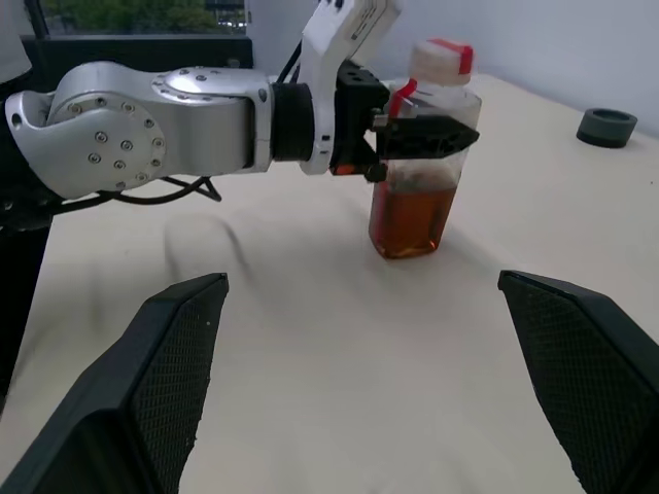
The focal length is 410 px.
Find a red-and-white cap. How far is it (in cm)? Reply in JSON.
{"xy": [443, 62], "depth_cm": 25.2}
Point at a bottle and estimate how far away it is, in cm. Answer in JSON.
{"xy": [413, 201], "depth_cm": 30.3}
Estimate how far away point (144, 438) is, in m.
0.060
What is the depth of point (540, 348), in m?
0.086
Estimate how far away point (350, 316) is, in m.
0.282
